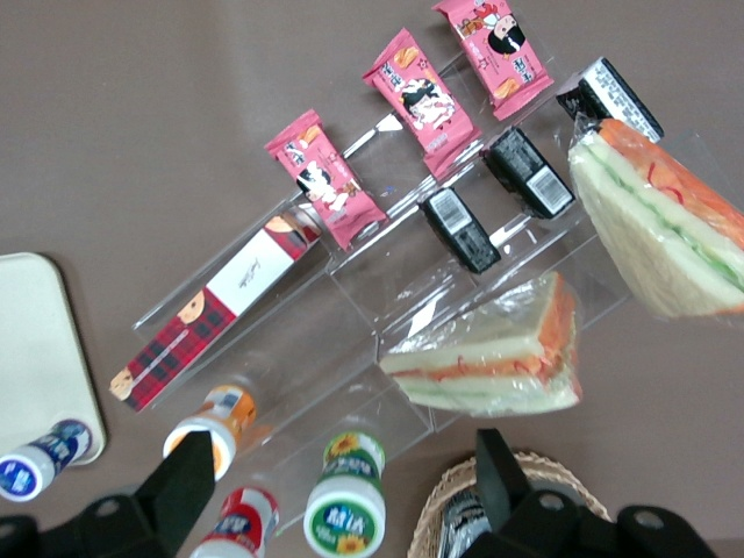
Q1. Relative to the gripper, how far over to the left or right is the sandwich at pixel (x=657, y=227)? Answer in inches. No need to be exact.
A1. right: 7

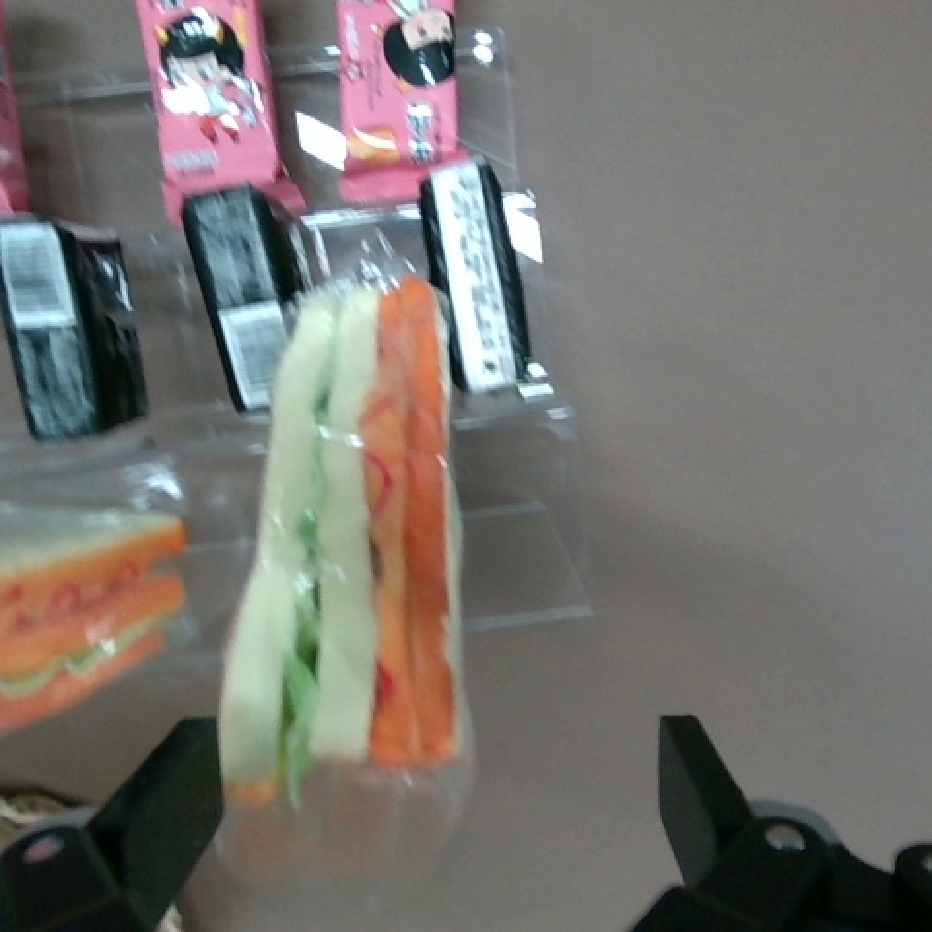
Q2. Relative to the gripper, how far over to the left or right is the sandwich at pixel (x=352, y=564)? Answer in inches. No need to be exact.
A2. left: 1

